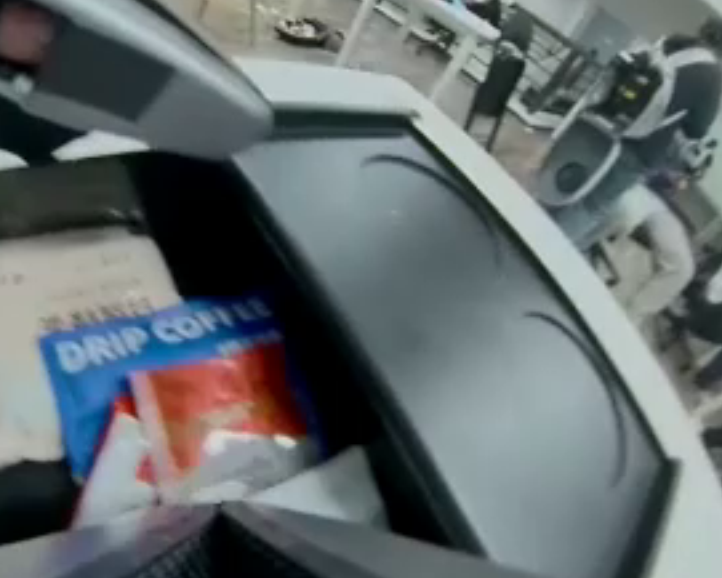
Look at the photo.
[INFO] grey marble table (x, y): Not in the image.
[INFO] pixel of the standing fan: No standing fan visible.
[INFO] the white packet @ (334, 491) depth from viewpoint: 5 inches.
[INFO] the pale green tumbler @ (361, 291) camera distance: Not visible.
